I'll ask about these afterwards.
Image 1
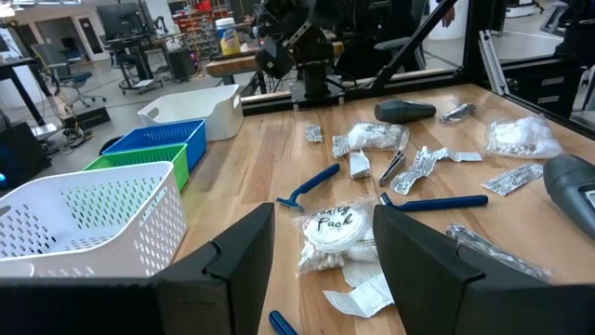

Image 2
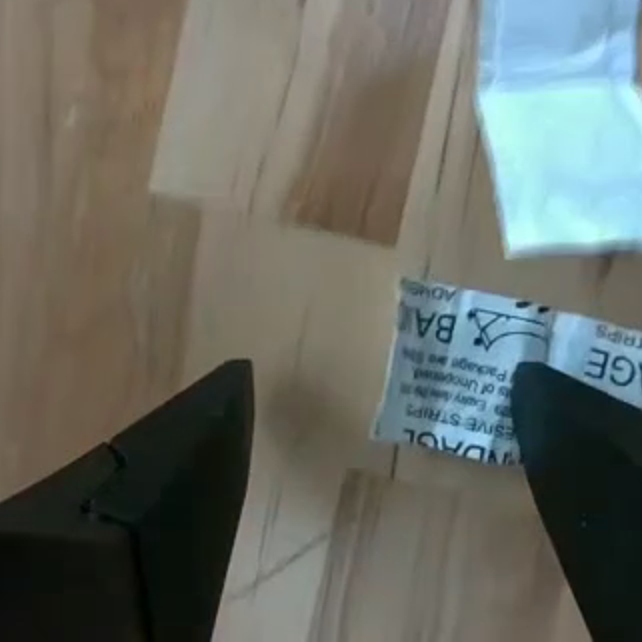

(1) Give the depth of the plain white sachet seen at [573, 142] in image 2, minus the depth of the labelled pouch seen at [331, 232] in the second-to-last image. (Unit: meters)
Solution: -0.174 m
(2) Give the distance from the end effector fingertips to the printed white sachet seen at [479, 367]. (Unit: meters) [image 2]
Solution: about 0.017 m
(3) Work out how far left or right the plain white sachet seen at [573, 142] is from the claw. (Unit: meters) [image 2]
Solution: right 0.031 m
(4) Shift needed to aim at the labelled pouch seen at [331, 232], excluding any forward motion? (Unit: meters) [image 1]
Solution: right 0.019 m; down 0.095 m
